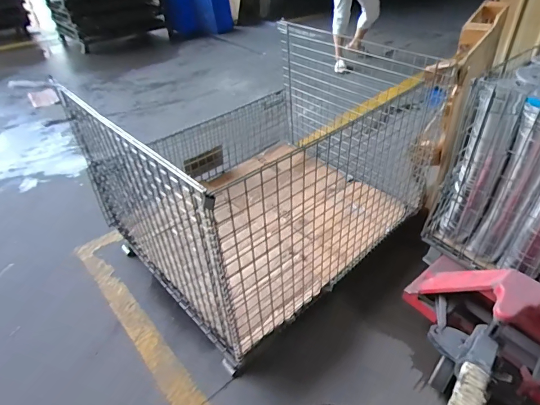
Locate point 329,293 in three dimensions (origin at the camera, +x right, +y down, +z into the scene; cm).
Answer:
(26.0, 39.2, 160.7)

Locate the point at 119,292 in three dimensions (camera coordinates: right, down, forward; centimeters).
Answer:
(-69.9, 41.6, 177.6)

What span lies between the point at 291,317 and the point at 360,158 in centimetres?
65.6

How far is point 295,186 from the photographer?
1.054 metres

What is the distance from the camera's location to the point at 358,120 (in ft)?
3.708

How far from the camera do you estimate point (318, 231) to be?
1.265 meters

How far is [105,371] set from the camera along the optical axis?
1501mm

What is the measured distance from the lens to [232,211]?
3.046ft

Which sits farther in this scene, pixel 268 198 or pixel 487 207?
pixel 487 207

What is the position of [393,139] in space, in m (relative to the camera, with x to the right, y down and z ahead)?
(0.457, -0.233, 1.346)

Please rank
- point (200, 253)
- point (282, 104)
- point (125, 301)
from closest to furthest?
point (200, 253), point (125, 301), point (282, 104)

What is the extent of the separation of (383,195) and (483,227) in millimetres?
431

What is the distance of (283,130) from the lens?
243.3 centimetres

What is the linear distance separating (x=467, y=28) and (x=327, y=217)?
4.406ft

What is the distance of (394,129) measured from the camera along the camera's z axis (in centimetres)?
131.7

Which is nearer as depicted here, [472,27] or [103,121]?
[103,121]

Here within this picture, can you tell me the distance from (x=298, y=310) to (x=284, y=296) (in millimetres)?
152

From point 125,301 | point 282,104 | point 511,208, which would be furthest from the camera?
point 282,104

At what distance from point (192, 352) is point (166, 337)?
0.570 ft

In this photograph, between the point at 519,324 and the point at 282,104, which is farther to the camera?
the point at 282,104

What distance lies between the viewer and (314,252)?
1.318m

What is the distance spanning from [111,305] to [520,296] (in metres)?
1.565

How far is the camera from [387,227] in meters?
1.724
